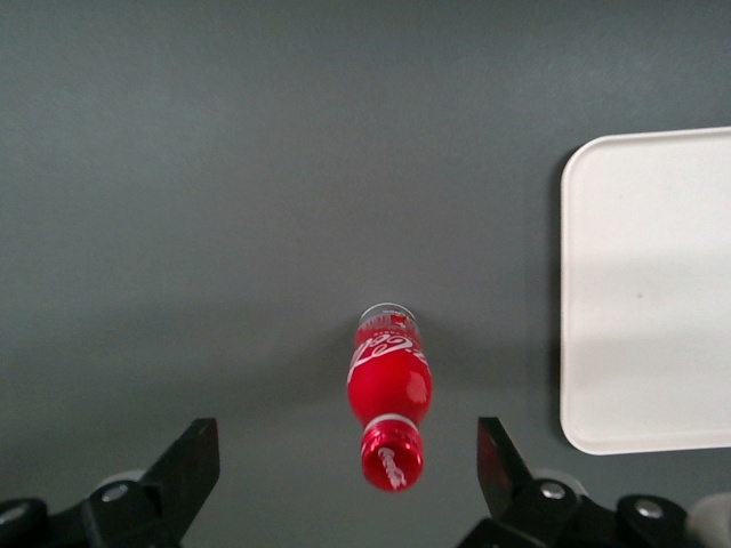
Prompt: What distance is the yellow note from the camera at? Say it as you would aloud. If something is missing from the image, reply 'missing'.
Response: missing

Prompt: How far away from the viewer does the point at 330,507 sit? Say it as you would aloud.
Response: sixteen inches

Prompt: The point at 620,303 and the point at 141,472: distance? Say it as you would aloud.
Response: eighteen inches

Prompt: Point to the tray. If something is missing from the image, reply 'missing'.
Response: 651,287

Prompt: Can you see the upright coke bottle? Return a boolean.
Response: true

